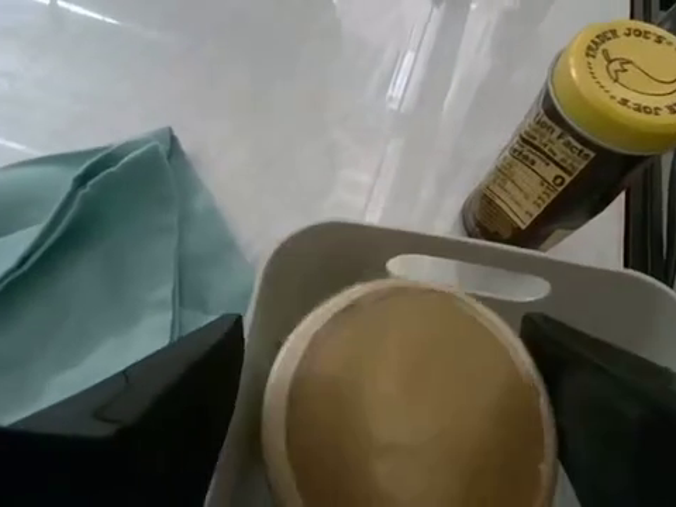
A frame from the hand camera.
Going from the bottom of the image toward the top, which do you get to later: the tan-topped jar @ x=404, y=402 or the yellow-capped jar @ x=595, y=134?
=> the yellow-capped jar
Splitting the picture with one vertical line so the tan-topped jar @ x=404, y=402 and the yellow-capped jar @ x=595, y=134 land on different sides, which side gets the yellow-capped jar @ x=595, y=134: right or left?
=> right
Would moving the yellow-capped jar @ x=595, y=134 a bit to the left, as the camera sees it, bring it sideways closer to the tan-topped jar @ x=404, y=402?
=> yes
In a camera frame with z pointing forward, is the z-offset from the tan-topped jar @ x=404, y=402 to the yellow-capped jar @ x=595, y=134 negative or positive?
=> positive
